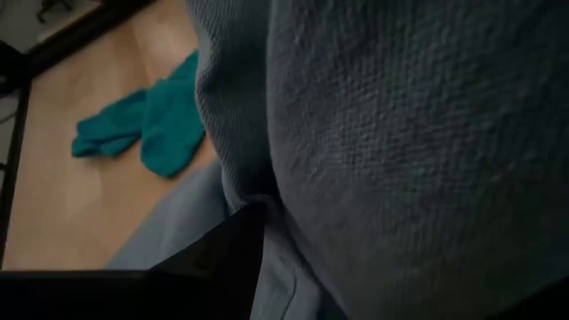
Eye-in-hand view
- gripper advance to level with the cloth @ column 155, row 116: 21.4cm
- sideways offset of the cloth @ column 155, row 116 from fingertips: 15.2cm to the left
